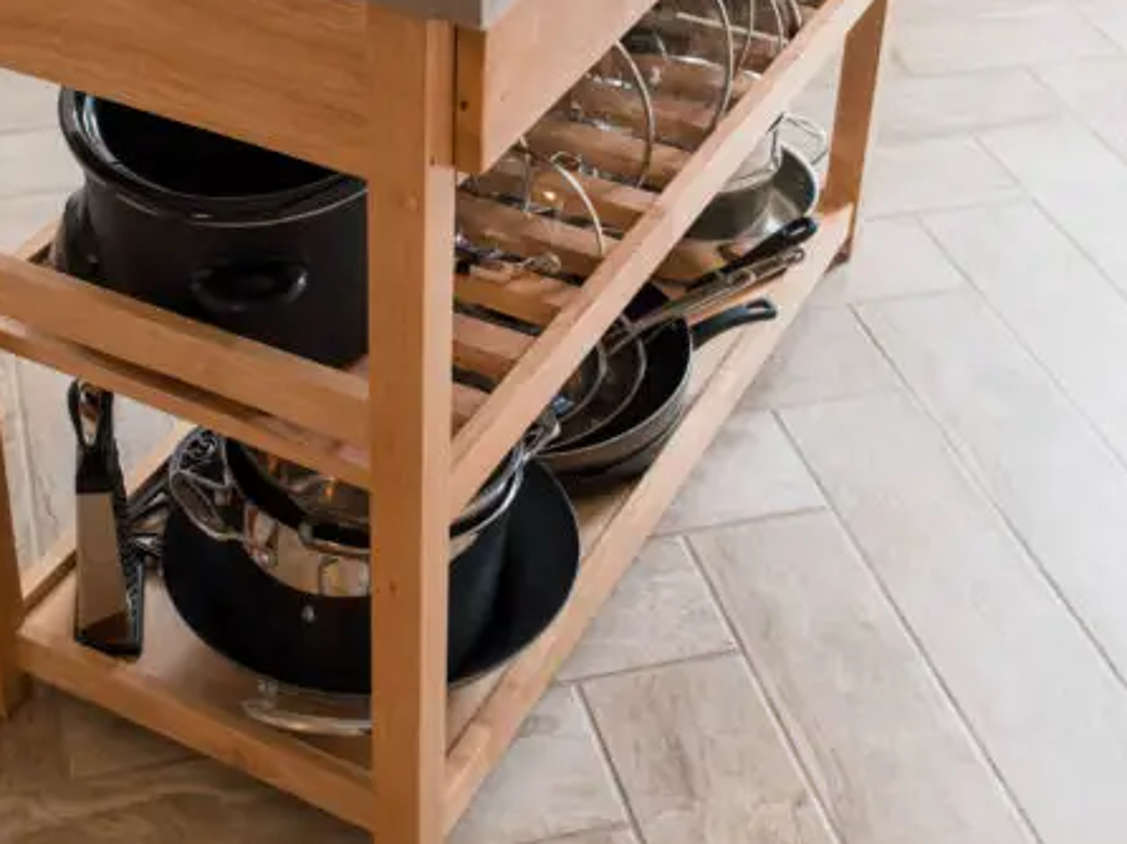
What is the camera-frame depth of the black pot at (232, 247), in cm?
144.6
